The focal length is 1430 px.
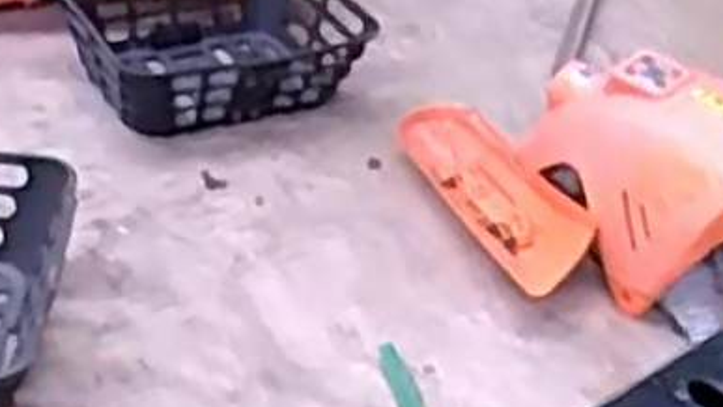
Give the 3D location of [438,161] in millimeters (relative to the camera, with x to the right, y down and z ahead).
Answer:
(91, -51, 1716)

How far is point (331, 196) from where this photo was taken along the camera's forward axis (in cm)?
168.5

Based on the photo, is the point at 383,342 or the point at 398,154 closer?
the point at 383,342

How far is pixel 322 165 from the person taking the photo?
171.6 centimetres

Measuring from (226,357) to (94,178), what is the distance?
34.7 centimetres

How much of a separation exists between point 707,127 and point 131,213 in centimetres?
61.8

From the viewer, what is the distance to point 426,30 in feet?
6.45

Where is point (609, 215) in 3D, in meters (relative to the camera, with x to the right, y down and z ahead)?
(0.258, 0.012, 1.506)

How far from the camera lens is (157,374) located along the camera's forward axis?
4.405 feet

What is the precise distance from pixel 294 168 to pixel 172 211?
179 mm

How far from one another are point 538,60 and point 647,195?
2.034ft

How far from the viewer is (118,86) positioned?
174.4 cm

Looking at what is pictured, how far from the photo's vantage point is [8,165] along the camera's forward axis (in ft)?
4.73

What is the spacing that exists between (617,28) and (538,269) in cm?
68.4

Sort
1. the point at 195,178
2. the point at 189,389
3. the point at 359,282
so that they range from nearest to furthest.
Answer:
1. the point at 189,389
2. the point at 359,282
3. the point at 195,178

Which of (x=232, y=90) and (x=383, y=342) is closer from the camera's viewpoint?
(x=383, y=342)

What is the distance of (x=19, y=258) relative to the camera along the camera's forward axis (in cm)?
140.4

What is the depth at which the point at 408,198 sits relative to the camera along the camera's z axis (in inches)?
66.50

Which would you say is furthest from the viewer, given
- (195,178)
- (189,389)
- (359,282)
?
(195,178)

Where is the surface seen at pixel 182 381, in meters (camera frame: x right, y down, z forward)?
(-0.169, 0.168, 1.347)

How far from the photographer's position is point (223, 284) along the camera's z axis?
149.4 cm

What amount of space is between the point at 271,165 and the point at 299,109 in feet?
0.44

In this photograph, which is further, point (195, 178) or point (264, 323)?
point (195, 178)
